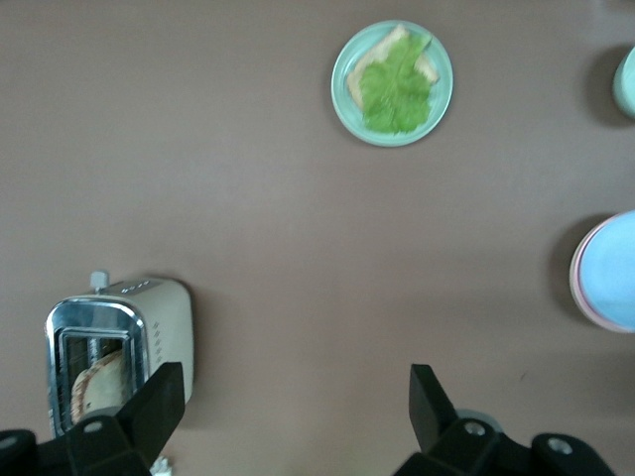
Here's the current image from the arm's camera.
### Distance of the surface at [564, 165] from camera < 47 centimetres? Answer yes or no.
No

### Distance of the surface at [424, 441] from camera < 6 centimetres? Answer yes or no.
No

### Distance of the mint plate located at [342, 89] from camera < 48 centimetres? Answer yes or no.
No

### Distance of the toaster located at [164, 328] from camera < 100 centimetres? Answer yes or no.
Yes

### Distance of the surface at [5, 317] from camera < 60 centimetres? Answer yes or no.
No

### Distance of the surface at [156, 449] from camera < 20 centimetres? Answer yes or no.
Yes

